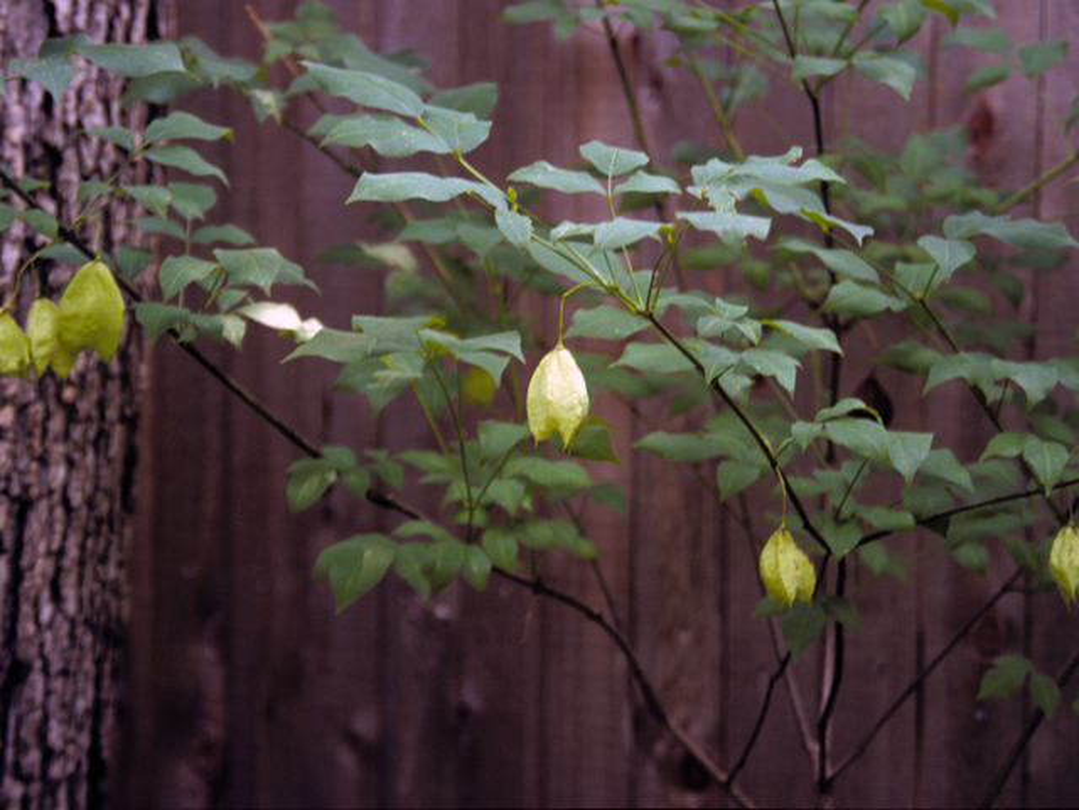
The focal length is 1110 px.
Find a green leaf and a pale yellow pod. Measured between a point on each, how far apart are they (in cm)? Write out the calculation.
Green leaf: pixel (418, 188), depth: about 50.4 cm
Pale yellow pod: pixel (557, 399), depth: about 51.6 cm
Gap in the image plane: about 11.5 cm
Depth gap = 51.6 - 50.4 = 1.2 cm
Distance = sqrt(gap in the image plane^2 + depth gap^2) = sqrt(11.5^2 + 1.2^2) = 11.6 cm
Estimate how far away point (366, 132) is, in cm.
52.9
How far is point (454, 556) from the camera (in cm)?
66.5
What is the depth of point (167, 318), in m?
0.62
